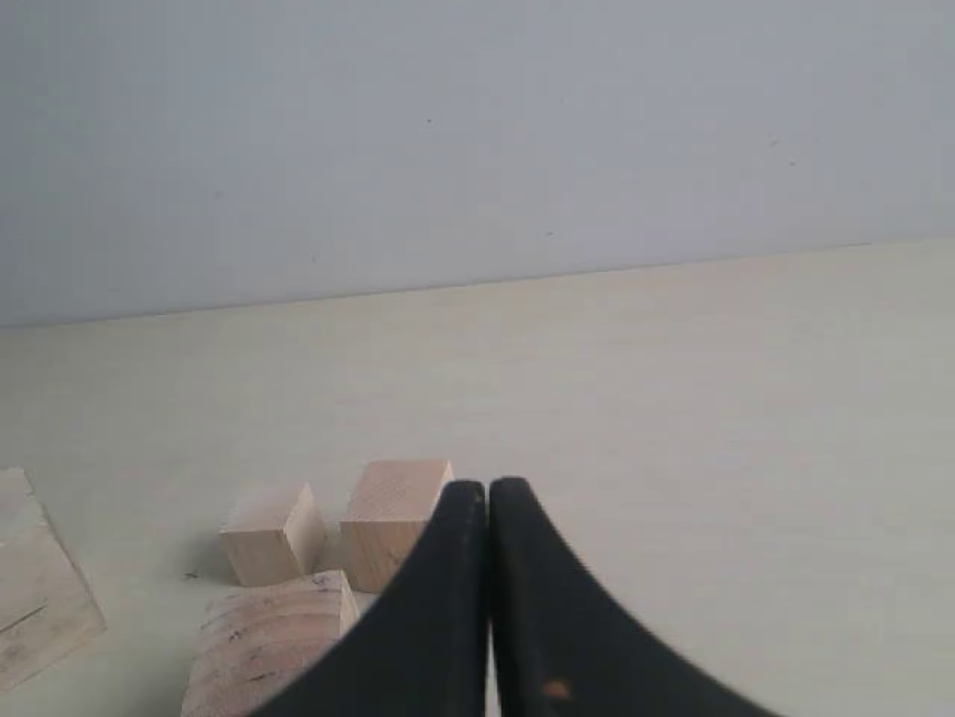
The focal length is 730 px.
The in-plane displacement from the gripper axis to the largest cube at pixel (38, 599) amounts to 214 mm left and 178 mm down.
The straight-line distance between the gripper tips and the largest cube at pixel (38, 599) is 341 mm.
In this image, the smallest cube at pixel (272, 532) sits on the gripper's left.
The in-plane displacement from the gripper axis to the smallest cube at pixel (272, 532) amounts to 106 mm left and 162 mm down.
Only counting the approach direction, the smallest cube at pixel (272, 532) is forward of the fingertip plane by 227 mm.
